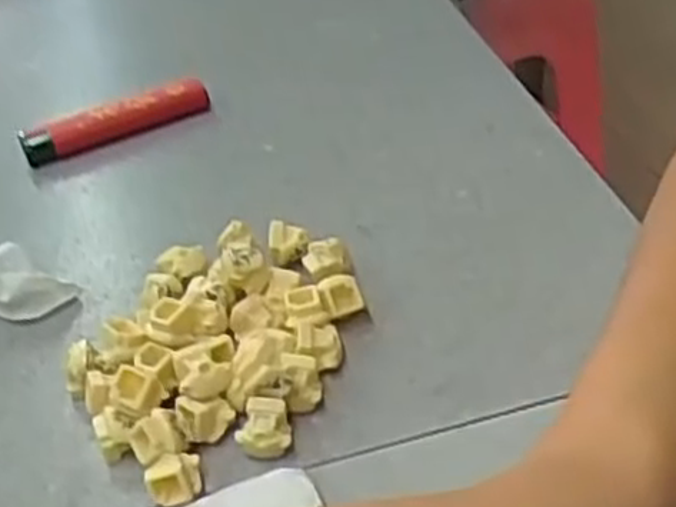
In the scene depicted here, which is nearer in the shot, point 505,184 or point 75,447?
point 75,447

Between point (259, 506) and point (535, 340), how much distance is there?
10.1 cm

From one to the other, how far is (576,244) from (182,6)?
1.014 feet

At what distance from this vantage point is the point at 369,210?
14.55 inches

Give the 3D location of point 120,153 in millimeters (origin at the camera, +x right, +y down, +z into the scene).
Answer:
(-87, -40, 409)

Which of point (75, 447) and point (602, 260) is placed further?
point (602, 260)

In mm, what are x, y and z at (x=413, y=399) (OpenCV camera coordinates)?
(22, 43, 303)

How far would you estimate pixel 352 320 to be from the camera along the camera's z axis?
32.3cm

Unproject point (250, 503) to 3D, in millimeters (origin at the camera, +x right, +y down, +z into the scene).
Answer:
(-23, 66, 271)

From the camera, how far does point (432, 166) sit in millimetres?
384

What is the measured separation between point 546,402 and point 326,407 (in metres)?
0.063

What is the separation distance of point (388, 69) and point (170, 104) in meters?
0.097

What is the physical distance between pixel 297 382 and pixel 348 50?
0.229 m

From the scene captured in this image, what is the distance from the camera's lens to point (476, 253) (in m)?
0.348

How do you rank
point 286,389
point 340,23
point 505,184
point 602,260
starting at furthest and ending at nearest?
point 340,23 → point 505,184 → point 602,260 → point 286,389

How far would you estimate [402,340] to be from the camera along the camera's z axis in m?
0.320

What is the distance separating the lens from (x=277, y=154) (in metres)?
0.402

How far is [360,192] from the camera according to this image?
1.236 ft

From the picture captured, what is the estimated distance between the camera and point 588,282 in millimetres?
330

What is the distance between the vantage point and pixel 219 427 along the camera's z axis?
29.2 centimetres

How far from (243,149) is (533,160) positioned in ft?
0.367

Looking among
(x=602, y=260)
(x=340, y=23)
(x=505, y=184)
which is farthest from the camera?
(x=340, y=23)

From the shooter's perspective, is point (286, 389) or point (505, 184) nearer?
point (286, 389)
